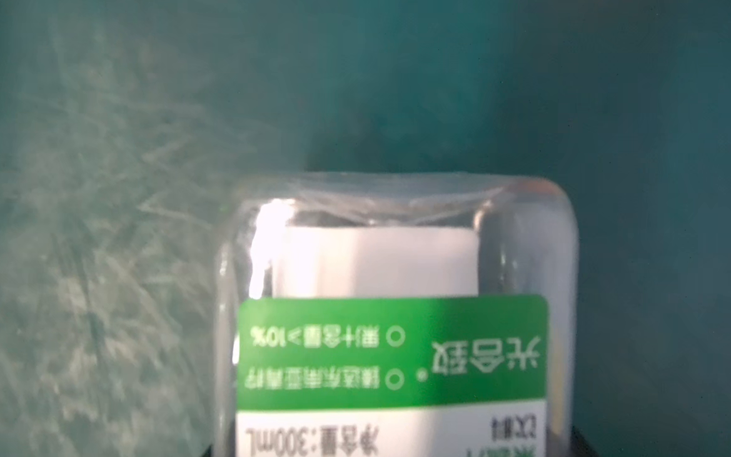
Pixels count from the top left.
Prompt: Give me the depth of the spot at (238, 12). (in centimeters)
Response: 12 cm.

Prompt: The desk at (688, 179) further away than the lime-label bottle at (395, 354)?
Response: yes

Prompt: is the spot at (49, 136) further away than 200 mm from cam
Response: no

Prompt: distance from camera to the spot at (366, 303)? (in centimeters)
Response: Roughly 6 cm from the viewpoint.

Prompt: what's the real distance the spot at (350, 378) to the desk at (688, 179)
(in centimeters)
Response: My estimate is 14 cm.

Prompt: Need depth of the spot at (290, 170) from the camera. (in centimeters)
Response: It's about 12 cm away.

